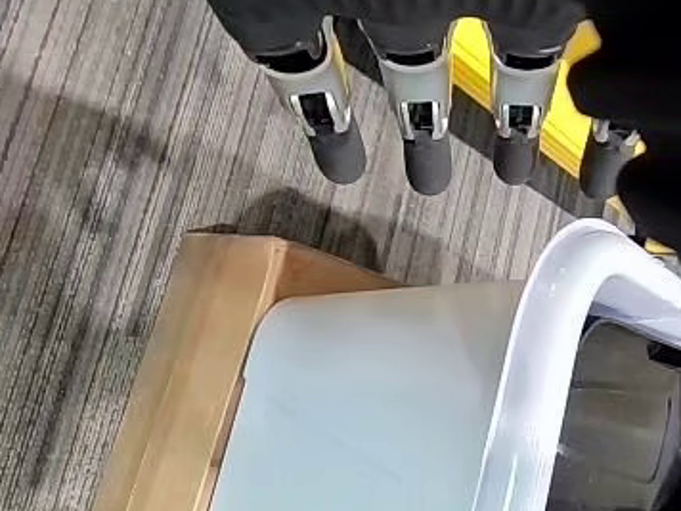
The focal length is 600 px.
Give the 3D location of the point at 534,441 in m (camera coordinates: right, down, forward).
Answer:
(0.078, 0.076, 0.228)

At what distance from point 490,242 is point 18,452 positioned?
680mm

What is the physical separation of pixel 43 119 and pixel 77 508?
36.4cm

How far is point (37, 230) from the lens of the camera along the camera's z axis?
607 mm

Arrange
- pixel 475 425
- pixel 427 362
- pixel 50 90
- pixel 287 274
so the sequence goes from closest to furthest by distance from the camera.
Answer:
pixel 475 425 → pixel 427 362 → pixel 287 274 → pixel 50 90

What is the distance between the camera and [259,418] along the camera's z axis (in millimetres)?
453

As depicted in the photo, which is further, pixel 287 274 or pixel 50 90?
pixel 50 90

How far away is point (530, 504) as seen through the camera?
0.224 meters

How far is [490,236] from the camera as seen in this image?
967 millimetres

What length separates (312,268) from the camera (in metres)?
0.537

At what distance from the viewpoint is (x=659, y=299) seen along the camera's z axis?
298mm

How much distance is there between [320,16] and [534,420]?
0.611 ft

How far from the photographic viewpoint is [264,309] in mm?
508

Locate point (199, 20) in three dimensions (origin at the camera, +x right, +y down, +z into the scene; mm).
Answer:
(-140, -245, 692)

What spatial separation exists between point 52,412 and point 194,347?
0.509 ft

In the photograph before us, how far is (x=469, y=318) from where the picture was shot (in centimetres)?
30.0

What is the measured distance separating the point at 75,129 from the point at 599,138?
57.2 centimetres

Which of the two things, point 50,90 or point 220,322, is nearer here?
point 220,322

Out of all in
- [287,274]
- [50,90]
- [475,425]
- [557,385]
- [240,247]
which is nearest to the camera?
[557,385]

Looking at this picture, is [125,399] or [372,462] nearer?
[372,462]

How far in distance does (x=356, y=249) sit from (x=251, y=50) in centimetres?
69.3

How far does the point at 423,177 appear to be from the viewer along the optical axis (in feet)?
0.606

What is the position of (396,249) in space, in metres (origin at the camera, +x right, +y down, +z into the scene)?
(0.081, -0.008, 0.849)
